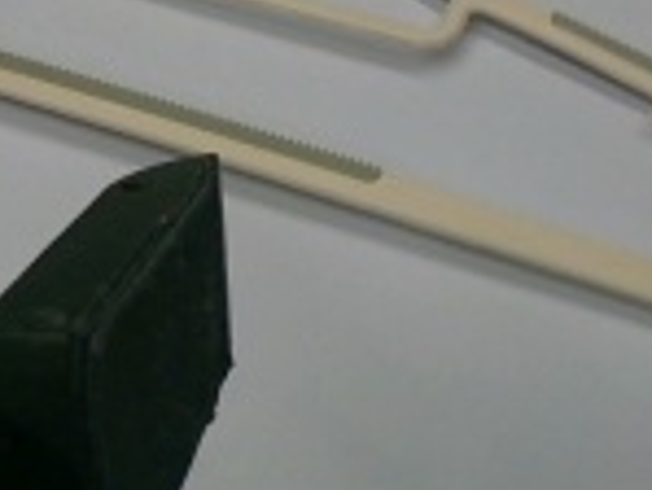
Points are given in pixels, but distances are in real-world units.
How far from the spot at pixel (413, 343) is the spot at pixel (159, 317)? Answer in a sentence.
The spot at pixel (413, 343) lies at a distance from the spot at pixel (159, 317) of about 14.5 centimeters.

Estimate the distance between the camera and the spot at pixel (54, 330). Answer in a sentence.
From where the picture was taken, the spot at pixel (54, 330) is about 7.1 centimeters away.

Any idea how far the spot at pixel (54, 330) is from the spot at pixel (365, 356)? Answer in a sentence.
The spot at pixel (365, 356) lies at a distance from the spot at pixel (54, 330) of about 15.4 centimeters.

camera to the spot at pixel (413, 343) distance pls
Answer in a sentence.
Seen from the camera, the spot at pixel (413, 343) lies at a depth of 22.2 centimeters.

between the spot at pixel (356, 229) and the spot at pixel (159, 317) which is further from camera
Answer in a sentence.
Comparing the spot at pixel (159, 317) and the spot at pixel (356, 229), the more distant object is the spot at pixel (356, 229).

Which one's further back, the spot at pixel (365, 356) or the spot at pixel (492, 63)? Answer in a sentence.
Between the spot at pixel (365, 356) and the spot at pixel (492, 63), the object deeper in the scene is the spot at pixel (492, 63).

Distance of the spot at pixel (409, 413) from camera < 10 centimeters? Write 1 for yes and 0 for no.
0

